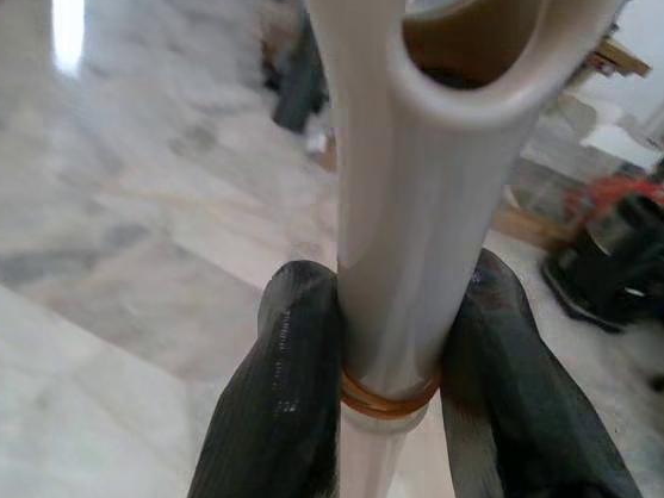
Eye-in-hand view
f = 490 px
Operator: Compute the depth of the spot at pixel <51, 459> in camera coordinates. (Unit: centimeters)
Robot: 79.1 centimeters
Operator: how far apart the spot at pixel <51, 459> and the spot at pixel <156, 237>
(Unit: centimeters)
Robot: 52.1 centimeters
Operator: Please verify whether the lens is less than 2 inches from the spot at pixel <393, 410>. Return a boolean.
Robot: False
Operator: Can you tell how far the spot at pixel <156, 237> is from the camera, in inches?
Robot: 45.8 inches
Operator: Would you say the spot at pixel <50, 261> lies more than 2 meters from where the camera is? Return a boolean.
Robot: False
